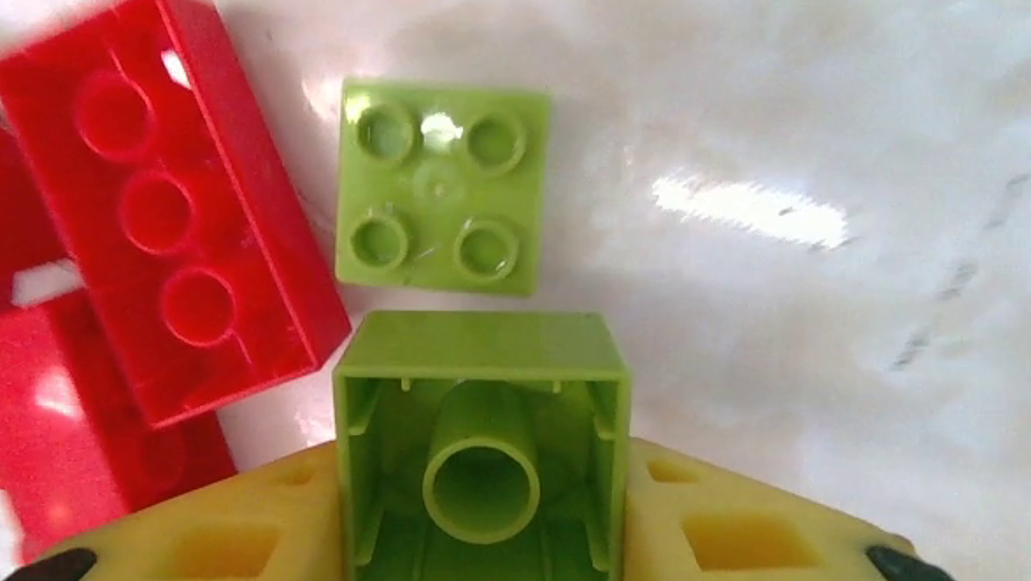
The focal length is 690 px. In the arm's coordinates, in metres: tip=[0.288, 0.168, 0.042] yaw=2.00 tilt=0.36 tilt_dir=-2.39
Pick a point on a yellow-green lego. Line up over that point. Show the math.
Yellow-green lego: at (483, 481)
Where the gripper would land: (474, 477)
Offset right in the image: about 0.003 m
Offset up in the image: about 0.003 m
Image right, in the arm's axes = (cos(yaw), sin(yaw)) = (cos(2.00), sin(2.00)) = (-0.416, 0.909)
Image up, in the arm's axes = (-sin(yaw), cos(yaw)) = (-0.909, -0.416)
Move = offset right * image right + offset up * image up = 0.003 * (-0.416, 0.909) + 0.003 * (-0.909, -0.416) = (-0.004, 0.001) m
Goal = tip + move = (0.288, 0.168) + (-0.004, 0.001) = (0.284, 0.169) m
Distance to move = sqrt((-0.004)^2 + 0.001^2) = 0.004 m
Lined up already (within 0.02 m)? 0.004 < 0.02, so yes
